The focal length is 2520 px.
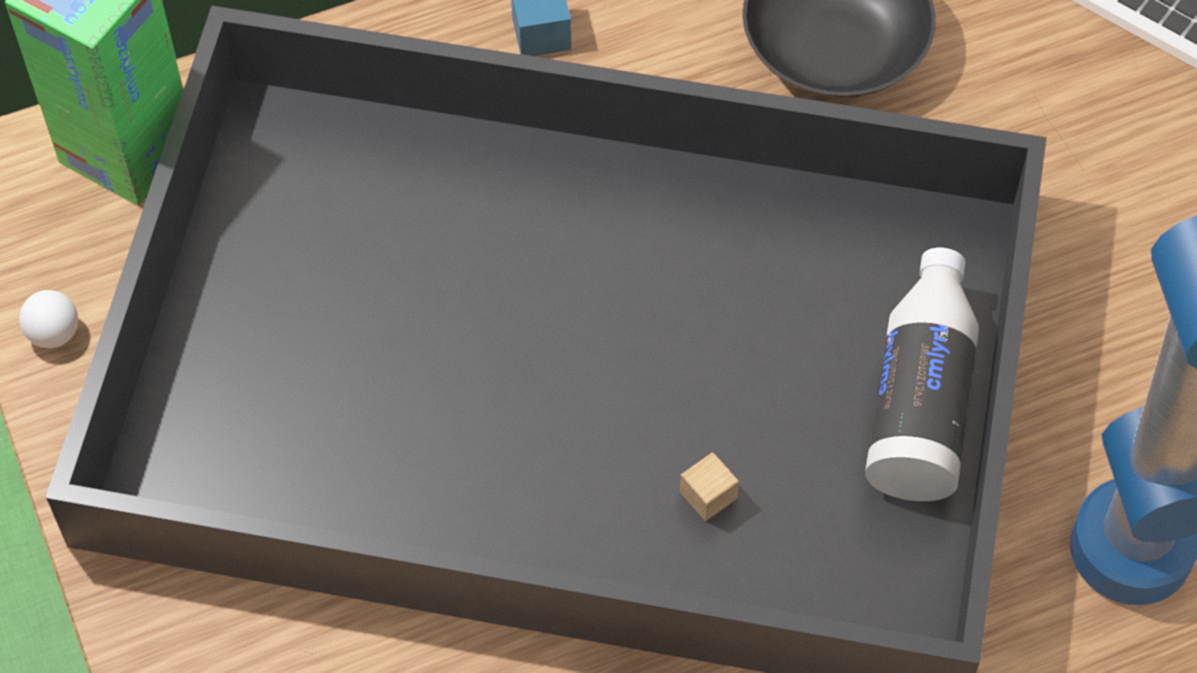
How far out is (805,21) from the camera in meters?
1.888

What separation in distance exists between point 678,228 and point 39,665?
949mm

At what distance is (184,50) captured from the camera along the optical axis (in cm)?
220.3

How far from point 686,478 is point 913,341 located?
17.7 centimetres

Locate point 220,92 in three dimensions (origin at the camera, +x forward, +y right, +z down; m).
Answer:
(1.825, -0.274, -0.177)

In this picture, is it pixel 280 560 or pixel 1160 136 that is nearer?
pixel 280 560

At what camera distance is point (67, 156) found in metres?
1.811

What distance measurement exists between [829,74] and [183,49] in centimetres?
63.4

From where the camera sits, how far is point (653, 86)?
1.772 metres

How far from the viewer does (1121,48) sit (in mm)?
1881

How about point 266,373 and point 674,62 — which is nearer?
point 266,373

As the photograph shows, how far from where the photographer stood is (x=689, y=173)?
182.2 centimetres

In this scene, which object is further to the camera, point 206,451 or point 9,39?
point 9,39

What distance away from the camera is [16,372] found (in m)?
1.743

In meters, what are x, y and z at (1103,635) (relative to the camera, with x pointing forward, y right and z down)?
(1.645, 0.329, 0.195)

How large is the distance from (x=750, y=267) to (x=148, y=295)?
1.379 feet

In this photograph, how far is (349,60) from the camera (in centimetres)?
181.3

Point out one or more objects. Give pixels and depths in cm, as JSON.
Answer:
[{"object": "ball", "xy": [49, 319], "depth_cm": 172.2}, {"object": "bottle", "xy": [925, 385], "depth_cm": 166.4}]
